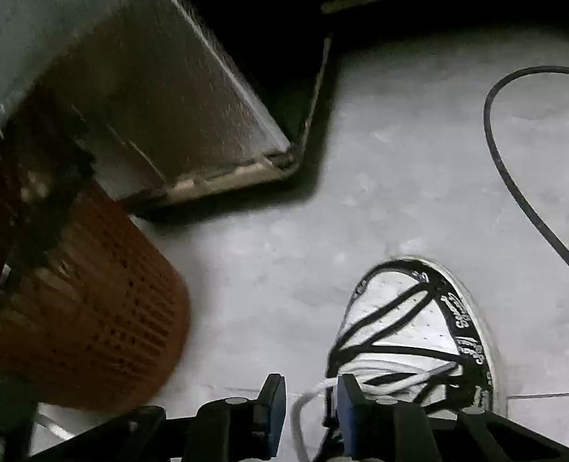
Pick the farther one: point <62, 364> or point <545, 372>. Point <62, 364>
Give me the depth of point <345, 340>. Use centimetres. 23.4 cm
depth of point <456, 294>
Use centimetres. 23.1 cm
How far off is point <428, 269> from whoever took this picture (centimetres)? 24.4 cm
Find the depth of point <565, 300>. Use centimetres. 23.2 cm
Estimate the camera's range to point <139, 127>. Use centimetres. 35.7 cm
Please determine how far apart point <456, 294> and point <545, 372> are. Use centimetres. 8.8 cm
